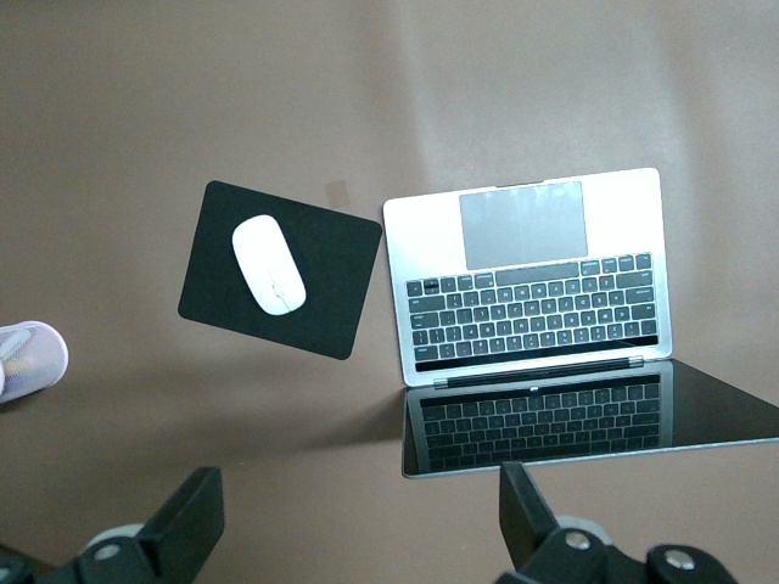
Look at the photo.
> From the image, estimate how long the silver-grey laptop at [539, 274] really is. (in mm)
303
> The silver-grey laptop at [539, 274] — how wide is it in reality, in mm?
205
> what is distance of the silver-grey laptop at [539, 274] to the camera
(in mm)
523
